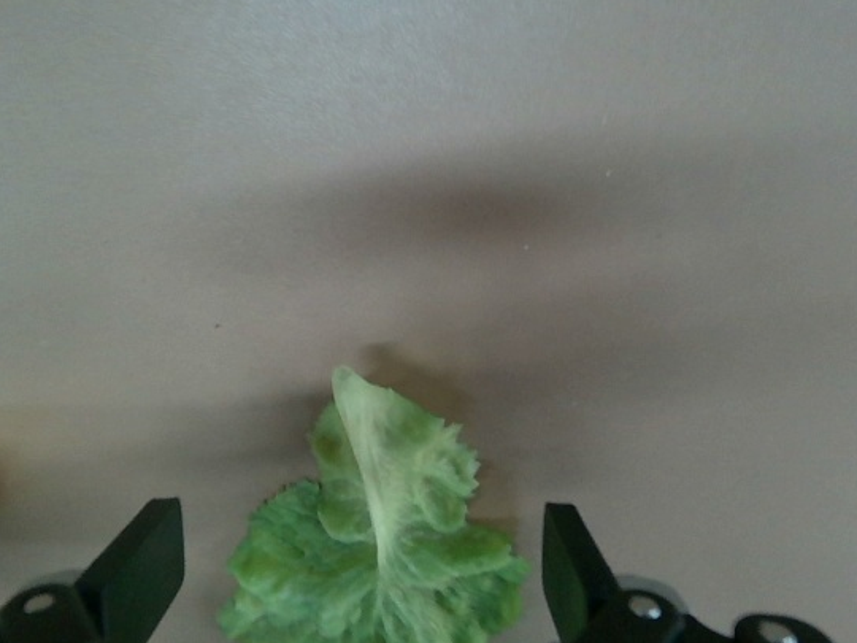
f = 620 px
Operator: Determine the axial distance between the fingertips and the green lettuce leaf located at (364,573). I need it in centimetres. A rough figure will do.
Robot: 7
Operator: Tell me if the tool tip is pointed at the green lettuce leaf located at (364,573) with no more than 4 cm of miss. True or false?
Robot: False.
